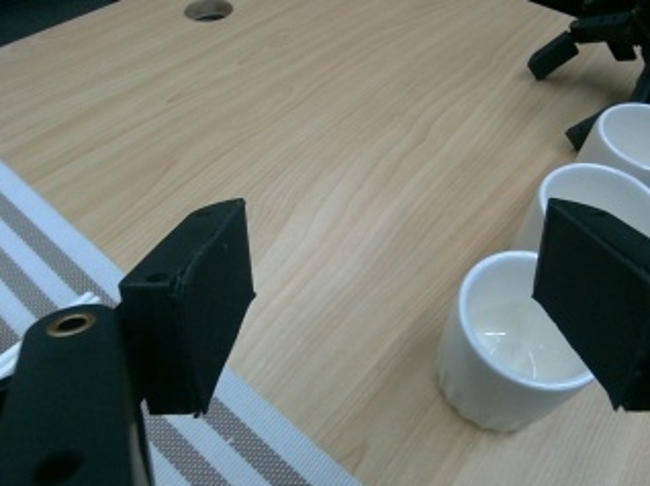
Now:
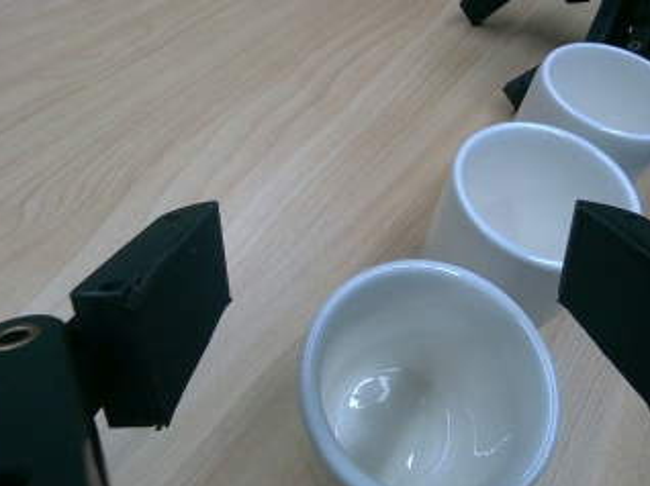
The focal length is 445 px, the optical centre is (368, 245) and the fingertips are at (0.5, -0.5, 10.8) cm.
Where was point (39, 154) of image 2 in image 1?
[230, 183]
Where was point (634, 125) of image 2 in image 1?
out of view
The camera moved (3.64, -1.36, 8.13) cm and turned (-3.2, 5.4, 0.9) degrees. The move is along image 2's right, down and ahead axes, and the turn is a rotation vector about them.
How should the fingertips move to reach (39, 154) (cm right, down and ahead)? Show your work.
Match in image 1: (230, 183)
Lens distortion: small
Corrected for the turn = (230, 183) rotated by (3.2, -5.4, -0.9) degrees = (180, 157)
Disparity in x = 180 - 39 = 141 px
Pixels from centre = 180 - 368 = -188 px
Depth = (focal length * move right - pixels from centre * move ahead) / disparity = (445 * 3.64 - (-188) * 8.13) / 141 = (1619.8 - (-1528.44)) / 141 = 3148.24 / 141 = 22.3 cm
Right of the camera = (x - centre x) * depth / focal length = (39 - 368) * 22.3 / 445 = -16.5 cm
Down from the camera = (y - centre y) * depth / focal length = (154 - 245) * 22.3 / 445 = -4.6 cm
From the fingertips = (right, down, depth) - fingertips = (-16.5, -4.6, 22.3) - (0.5, -0.5, 10.8) = (-17.0, -4.1, 11.5) cm
Is that point where the fingertips would close? no
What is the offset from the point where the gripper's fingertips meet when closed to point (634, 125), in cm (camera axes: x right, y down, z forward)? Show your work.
Match in image 1: out of view, so can't triangulate
Depth by eye ≈ 19.7 cm
Right of the camera ≈ 11.9 cm
Down from the camera ≈ -5.4 cm
From the fingertips = (right, down, depth) - fingertips = (11.9, -5.4, 19.7) - (0.5, -0.5, 10.8) = (11.4, -4.9, 8.9) cm
Is that point where the fingertips would close? no
